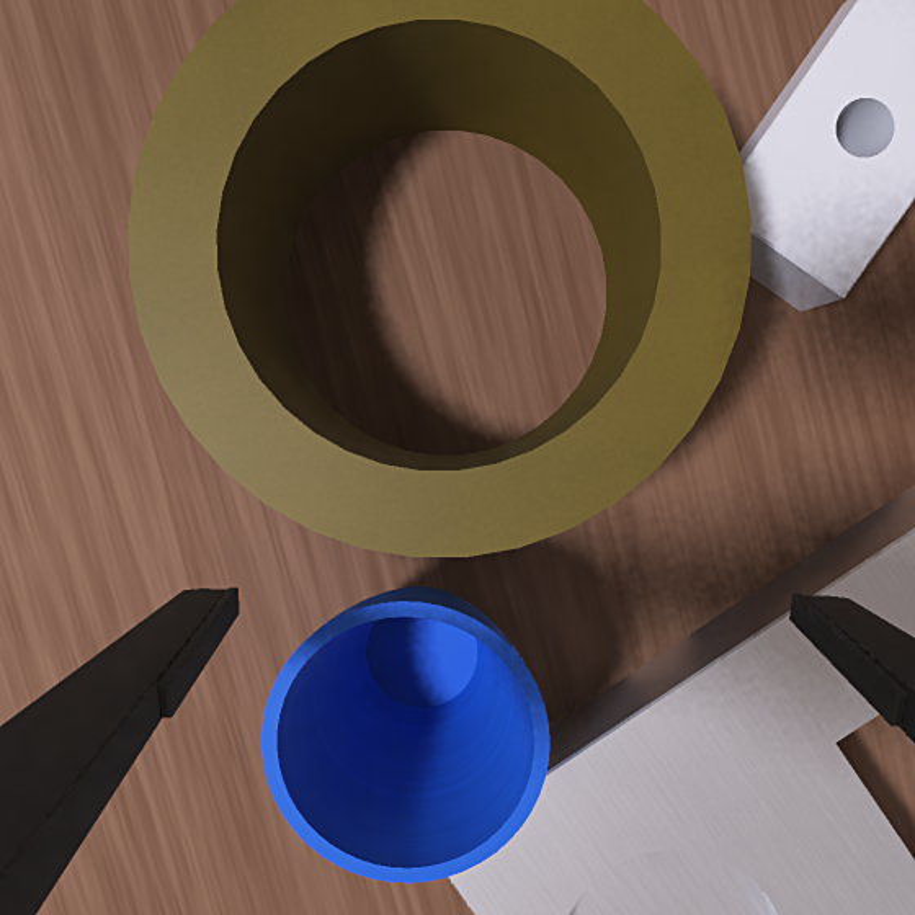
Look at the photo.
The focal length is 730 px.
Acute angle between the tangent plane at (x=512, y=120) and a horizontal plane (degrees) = 90
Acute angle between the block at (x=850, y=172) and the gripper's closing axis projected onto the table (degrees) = 56
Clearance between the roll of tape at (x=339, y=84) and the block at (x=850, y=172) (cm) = 0.5
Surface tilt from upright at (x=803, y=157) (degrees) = 90
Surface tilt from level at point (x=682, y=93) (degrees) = 0
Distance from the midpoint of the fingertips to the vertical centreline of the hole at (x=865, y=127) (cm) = 11.6
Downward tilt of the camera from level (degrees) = 87
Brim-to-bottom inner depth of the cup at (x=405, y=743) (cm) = 4.8
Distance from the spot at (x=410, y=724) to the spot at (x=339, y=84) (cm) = 13.5
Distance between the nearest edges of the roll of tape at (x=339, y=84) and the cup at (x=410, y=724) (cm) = 0.7
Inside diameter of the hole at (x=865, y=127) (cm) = 1.2
